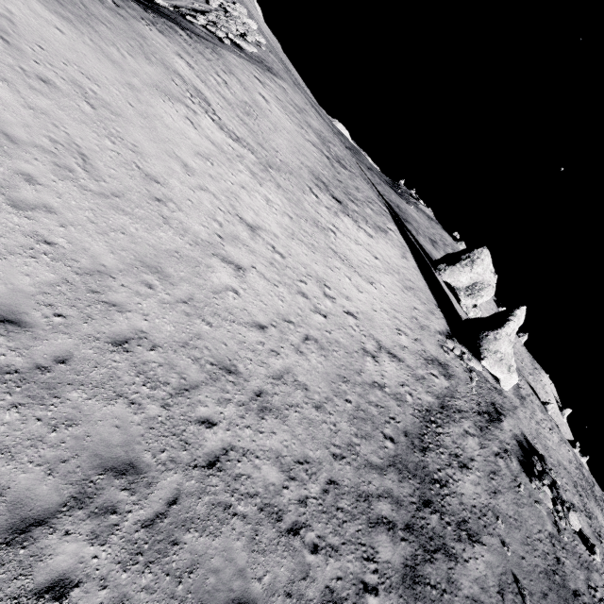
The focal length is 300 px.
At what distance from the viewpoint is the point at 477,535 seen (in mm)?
14609

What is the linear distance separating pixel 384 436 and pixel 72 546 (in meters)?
12.3

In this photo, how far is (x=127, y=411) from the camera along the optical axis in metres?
7.32

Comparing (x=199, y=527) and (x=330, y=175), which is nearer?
(x=199, y=527)

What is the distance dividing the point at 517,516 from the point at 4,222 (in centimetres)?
2659

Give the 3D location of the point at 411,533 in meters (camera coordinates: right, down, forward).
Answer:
(4.37, 9.29, 12.11)

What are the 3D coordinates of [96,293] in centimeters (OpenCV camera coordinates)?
(-555, -22, 816)

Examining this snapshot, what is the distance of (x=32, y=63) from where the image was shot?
956 cm

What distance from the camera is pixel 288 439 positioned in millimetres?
10617

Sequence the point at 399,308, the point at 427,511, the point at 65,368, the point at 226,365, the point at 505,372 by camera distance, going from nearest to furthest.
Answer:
the point at 65,368, the point at 226,365, the point at 427,511, the point at 399,308, the point at 505,372

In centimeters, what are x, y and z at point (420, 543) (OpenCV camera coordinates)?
(477, 971, 1216)

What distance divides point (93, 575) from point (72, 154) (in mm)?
10844

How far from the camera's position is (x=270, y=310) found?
13.4 meters

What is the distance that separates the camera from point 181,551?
6676 mm

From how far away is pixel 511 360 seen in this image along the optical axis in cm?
2669

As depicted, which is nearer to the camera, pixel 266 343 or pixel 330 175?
pixel 266 343

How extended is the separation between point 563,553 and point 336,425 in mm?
18221

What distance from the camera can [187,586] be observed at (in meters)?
6.41

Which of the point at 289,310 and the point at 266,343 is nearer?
the point at 266,343

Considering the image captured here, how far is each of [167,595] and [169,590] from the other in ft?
0.28

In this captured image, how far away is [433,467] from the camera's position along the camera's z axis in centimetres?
1555

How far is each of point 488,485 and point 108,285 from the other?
22040 millimetres

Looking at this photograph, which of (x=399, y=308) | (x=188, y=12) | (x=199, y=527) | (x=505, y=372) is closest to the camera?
(x=199, y=527)
